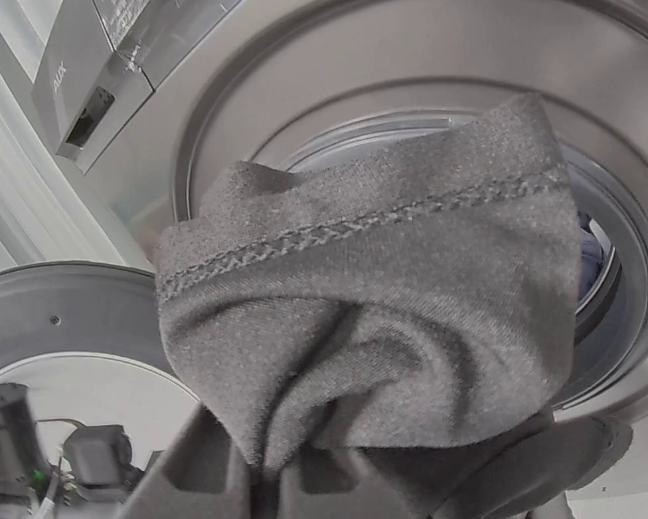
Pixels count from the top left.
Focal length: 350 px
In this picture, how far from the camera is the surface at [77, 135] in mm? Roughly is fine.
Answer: From the look of it, the surface at [77, 135] is 268 millimeters from the camera.
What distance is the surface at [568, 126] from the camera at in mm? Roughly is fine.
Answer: Looking through the camera, the surface at [568, 126] is about 142 millimeters away.
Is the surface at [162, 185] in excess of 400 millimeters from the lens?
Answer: no
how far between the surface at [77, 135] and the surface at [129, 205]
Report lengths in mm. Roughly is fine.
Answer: Straight-line distance, the surface at [77, 135] to the surface at [129, 205]: 91 millimeters.
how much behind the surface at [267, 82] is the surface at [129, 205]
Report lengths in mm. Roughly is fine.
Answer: Measured from the camera, the surface at [129, 205] sits behind the surface at [267, 82] by 143 millimeters.
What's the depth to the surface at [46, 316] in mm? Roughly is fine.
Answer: The surface at [46, 316] sits 255 millimeters from the camera.
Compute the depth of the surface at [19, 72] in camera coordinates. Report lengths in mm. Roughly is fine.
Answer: The distance from the camera to the surface at [19, 72] is 810 millimeters.
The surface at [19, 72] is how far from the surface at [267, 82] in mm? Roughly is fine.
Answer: Measured in 3D, the distance from the surface at [267, 82] to the surface at [19, 72] is 1341 millimeters.
